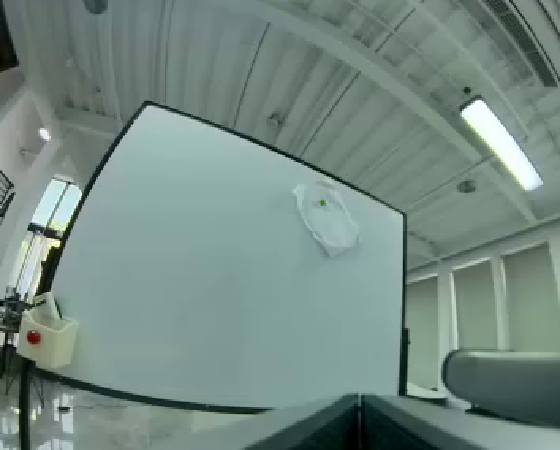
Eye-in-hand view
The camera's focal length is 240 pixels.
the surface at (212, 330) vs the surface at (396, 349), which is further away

the surface at (396, 349)

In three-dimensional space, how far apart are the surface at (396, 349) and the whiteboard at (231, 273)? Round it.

0.62 m

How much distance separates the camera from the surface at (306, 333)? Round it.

0.63 m

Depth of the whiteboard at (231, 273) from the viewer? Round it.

0.64 m

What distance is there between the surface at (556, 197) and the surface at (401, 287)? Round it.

2.53 m

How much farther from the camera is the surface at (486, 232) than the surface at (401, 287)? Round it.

1.52 m

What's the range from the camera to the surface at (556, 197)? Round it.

1.50 m

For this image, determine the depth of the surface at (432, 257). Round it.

3.06 m

